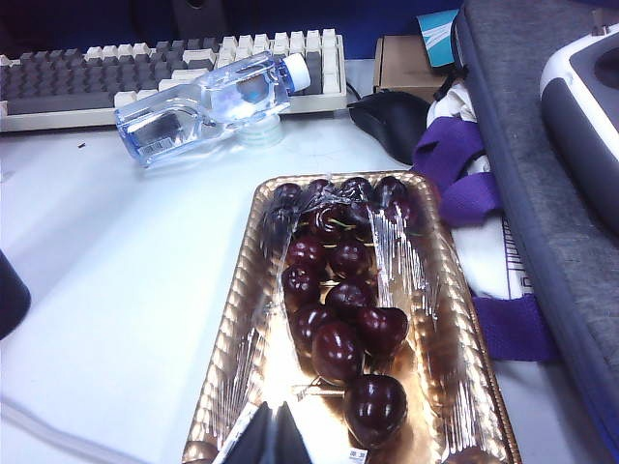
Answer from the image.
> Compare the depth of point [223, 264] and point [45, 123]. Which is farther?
Point [45, 123] is the farther one.
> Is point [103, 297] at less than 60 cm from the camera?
yes
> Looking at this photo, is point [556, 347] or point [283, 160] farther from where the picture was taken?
Point [283, 160] sits farther back.
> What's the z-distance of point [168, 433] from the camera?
About 22.1 cm from the camera.
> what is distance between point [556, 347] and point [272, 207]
They're about 19.8 cm apart.
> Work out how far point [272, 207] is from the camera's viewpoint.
It's 32.2 cm away.
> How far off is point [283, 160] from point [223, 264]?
Just about 14.0 cm.
